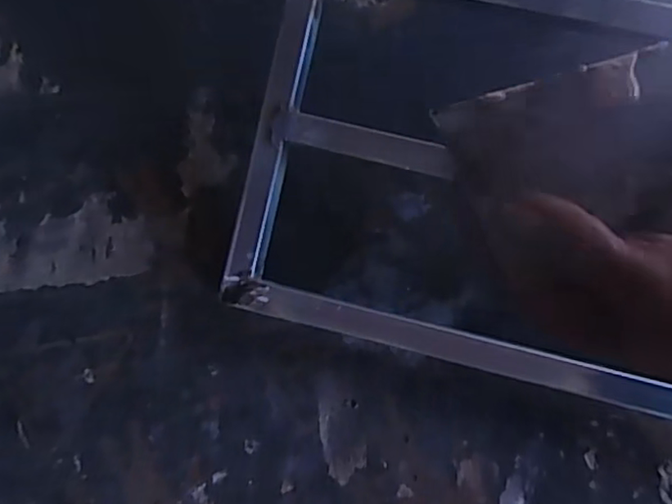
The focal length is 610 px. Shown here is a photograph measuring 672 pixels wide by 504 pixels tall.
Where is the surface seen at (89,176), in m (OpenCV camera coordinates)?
(-0.183, -0.057, 0.463)

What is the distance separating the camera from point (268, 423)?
395 millimetres

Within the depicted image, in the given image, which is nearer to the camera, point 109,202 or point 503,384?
point 503,384

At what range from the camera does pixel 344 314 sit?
1.320ft

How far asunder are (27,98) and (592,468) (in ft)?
1.607

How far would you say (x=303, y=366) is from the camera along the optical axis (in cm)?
40.4

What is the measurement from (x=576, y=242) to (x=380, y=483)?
21.6cm

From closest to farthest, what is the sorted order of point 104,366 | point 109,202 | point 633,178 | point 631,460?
point 633,178
point 631,460
point 104,366
point 109,202

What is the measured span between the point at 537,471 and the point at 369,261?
0.175m

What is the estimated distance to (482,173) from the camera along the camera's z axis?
26.4 centimetres

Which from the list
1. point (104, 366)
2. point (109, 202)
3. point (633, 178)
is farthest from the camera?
point (109, 202)

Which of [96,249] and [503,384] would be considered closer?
[503,384]

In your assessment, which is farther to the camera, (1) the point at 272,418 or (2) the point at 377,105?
(2) the point at 377,105

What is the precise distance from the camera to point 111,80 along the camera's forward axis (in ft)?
1.602

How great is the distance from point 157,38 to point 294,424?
0.325 meters

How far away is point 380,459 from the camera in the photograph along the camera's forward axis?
0.384 meters

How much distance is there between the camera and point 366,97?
18.75 inches

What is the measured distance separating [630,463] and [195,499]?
273 mm

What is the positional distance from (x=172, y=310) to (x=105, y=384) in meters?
0.063

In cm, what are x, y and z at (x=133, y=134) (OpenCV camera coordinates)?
(-15.4, -9.0, 47.3)

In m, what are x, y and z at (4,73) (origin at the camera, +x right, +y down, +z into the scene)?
(-0.262, -0.142, 0.496)

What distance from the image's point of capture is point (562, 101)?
10.30 inches

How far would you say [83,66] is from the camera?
493mm
